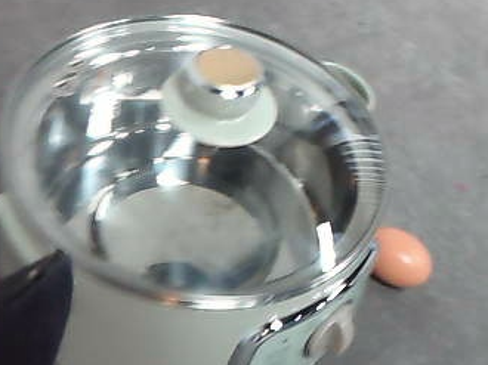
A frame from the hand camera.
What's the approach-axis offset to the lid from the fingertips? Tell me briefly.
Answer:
Looks like 14.6in.
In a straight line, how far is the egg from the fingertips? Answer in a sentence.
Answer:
That's about 15.9in.
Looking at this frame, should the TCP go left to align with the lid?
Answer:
Yes.
